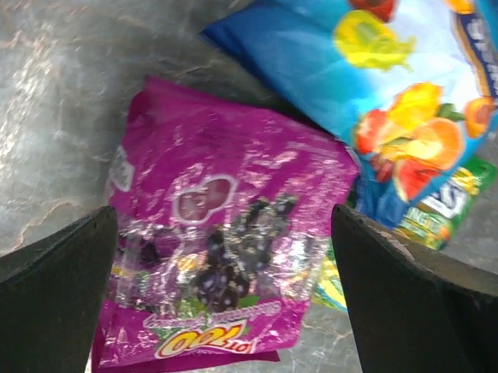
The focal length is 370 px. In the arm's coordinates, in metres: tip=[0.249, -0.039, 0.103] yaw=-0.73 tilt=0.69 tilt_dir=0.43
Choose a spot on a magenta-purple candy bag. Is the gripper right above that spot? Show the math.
Magenta-purple candy bag: at (230, 180)
Going straight down, the gripper lands at: (199, 188)
Error right in the image ≈ 0.018 m
Error up in the image ≈ 0.000 m
Image right, in the arm's axes = (cos(yaw), sin(yaw)) = (cos(-0.73), sin(-0.73)) = (0.745, -0.667)
Image up, in the arm's axes = (-sin(yaw), cos(yaw)) = (0.667, 0.745)
Move = error right × image right + error up × image up = 0.018 × (0.745, -0.667) + 0.000 × (0.667, 0.745) = (0.013, -0.012) m
Goal = tip + move = (0.249, -0.039) + (0.013, -0.012) = (0.262, -0.051) m
Length of the move = √(0.013² + (-0.012)²) = 0.018 m
Lined up (within 0.02 m)? 0.018 < 0.02, so yes
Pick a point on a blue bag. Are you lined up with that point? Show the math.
Blue bag: at (381, 41)
Going straight down, the gripper lands at: (199, 188)
Error right in the image ≈ 0.105 m
Error up in the image ≈ 0.071 m
Image right, in the arm's axes = (cos(yaw), sin(yaw)) = (cos(-0.73), sin(-0.73)) = (0.745, -0.667)
Image up, in the arm's axes = (-sin(yaw), cos(yaw)) = (0.667, 0.745)
Move = error right × image right + error up × image up = 0.105 × (0.745, -0.667) + 0.071 × (0.667, 0.745) = (0.126, -0.017) m
Goal = tip + move = (0.249, -0.039) + (0.126, -0.017) = (0.375, -0.056) m
Length of the move = √(0.126² + (-0.017)²) = 0.127 m
Lined up (within 0.02 m)? 0.127 ≥ 0.02, so no
